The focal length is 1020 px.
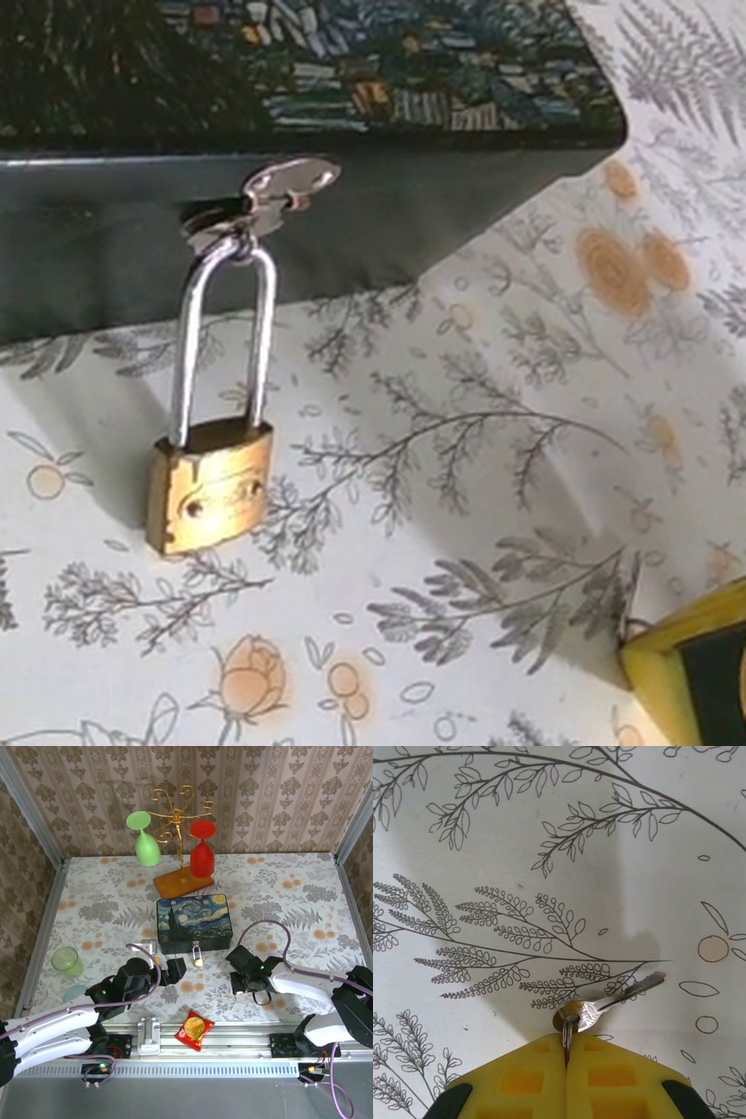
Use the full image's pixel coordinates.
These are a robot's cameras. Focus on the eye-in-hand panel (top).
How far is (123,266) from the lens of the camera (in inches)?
8.28

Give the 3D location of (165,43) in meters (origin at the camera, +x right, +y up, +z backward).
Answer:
(-0.037, 0.060, -0.176)

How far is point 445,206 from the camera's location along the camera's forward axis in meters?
0.259

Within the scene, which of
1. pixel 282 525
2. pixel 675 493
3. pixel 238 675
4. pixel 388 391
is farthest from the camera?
pixel 675 493

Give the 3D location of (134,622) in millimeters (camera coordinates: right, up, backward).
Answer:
(-53, -55, -223)

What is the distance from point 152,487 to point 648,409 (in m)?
0.216

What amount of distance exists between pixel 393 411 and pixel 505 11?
11.5 cm

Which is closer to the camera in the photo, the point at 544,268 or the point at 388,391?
the point at 388,391

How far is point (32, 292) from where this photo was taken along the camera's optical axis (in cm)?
20.4

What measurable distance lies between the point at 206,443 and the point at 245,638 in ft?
0.160

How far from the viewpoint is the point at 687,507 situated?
0.374 metres

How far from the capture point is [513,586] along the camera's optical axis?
30.4 cm

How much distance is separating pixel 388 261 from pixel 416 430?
0.167 feet

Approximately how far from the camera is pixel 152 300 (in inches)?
9.38

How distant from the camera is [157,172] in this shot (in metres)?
0.170

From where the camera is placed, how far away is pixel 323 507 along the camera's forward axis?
27.0cm

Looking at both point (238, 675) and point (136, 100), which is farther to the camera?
point (238, 675)
